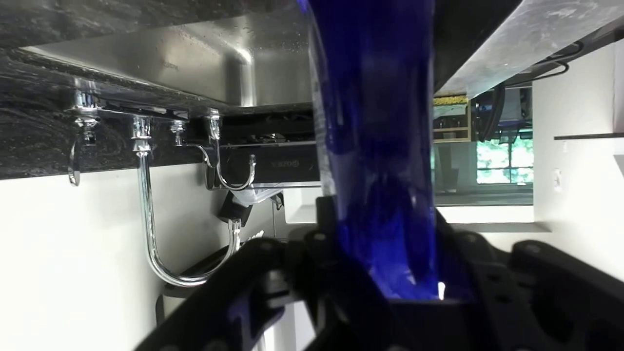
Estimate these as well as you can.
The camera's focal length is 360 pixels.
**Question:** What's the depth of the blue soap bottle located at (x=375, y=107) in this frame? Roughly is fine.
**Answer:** 12 cm

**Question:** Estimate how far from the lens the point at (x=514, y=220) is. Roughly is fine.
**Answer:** 489 cm

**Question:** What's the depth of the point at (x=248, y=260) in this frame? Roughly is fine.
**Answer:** 11 cm

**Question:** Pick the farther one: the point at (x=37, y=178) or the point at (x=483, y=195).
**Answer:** the point at (x=483, y=195)

